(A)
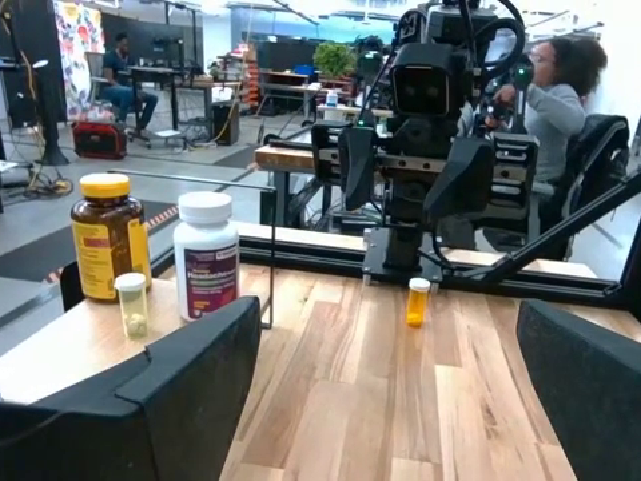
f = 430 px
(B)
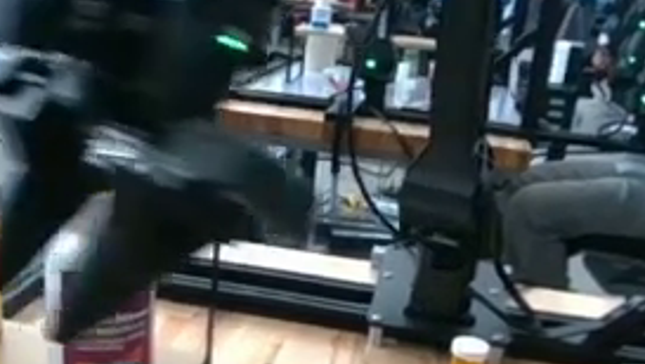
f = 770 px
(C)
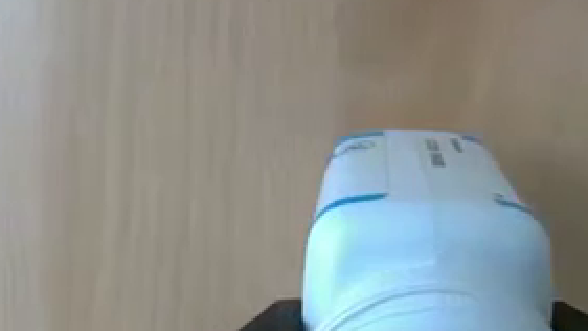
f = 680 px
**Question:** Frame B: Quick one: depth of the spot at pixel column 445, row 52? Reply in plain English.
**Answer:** About 21.5 in.

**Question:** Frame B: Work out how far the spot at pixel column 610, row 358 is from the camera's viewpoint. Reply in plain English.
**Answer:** Roughly 25.5 in from the viewpoint.

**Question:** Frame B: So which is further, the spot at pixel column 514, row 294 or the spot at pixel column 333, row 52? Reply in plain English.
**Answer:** The spot at pixel column 333, row 52 is further away.

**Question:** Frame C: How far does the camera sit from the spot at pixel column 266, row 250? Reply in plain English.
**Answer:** About 6.3 in.

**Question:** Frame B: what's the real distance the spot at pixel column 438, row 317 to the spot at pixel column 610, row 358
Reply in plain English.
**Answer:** Looks like 6.0 in.

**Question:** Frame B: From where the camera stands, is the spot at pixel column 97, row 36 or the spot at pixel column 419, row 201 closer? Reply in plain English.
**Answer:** The spot at pixel column 97, row 36, by the look of it.

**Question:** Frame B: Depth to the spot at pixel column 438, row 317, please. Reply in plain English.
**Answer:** It's roughly 26.2 in from the lens.

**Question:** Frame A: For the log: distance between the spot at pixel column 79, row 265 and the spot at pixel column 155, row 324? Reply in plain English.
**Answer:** Around 4.3 in.

